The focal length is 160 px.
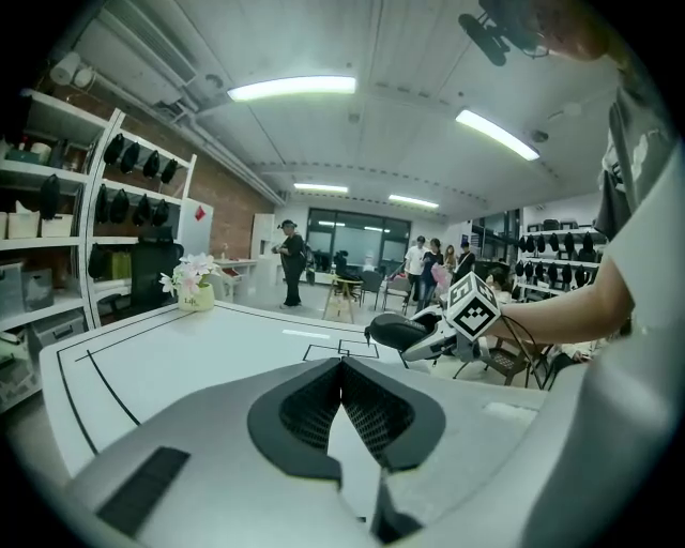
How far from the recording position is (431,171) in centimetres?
265.0

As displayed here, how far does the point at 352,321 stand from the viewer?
2466 millimetres

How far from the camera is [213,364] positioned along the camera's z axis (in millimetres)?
235

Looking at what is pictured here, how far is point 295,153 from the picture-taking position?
2644 millimetres

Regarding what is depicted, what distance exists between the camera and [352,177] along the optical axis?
3.10 meters

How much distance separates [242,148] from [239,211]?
1380 millimetres

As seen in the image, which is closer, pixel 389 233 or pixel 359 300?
pixel 359 300

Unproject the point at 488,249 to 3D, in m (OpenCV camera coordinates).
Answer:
(5.838, -0.956, 5.130)

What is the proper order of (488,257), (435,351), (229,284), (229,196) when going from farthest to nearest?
(488,257)
(229,196)
(229,284)
(435,351)

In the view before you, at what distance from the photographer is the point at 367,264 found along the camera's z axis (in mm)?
4562

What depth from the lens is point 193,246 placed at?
5.051 feet

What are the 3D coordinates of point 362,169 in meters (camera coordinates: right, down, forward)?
(0.418, -2.213, 3.064)

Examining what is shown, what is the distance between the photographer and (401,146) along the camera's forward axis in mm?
2117

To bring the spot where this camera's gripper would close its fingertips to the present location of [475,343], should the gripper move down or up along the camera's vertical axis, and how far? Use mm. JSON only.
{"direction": "down", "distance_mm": 73}

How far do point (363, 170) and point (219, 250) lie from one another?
3.38 metres

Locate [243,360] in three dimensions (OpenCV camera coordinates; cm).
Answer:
(-19.9, 17.5, 27.3)

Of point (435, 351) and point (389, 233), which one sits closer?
point (435, 351)

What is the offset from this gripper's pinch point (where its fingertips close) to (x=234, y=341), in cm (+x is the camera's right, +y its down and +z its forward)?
(-26.4, 10.9, 21.6)

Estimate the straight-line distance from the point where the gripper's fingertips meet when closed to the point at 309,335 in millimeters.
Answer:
347

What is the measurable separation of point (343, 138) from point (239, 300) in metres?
3.43

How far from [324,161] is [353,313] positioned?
310.9 centimetres

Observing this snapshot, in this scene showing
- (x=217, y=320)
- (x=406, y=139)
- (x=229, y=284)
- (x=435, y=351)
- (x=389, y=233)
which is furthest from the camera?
(x=389, y=233)

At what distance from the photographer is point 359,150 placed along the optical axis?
2.42 meters

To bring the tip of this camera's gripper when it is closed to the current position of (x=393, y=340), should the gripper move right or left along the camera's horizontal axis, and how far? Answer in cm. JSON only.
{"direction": "right", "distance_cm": 9.1}

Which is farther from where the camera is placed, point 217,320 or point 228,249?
point 228,249

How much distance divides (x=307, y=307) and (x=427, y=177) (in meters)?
3.67

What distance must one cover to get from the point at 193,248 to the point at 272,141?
2.21 metres
